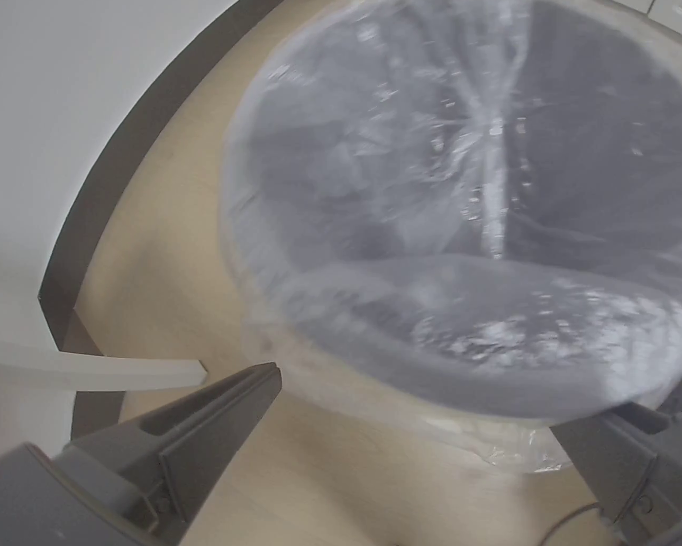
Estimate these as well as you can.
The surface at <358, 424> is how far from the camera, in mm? It's roughly 293 millimeters from the lens.
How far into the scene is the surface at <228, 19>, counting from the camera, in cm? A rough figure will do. About 53 centimeters from the camera.
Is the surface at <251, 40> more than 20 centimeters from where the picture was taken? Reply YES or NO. YES
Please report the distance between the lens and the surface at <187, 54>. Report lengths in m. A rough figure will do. Maybe 0.51 meters.
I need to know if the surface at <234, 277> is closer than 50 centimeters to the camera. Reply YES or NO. YES
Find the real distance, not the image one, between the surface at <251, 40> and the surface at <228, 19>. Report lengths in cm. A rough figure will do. roughly 9 centimeters
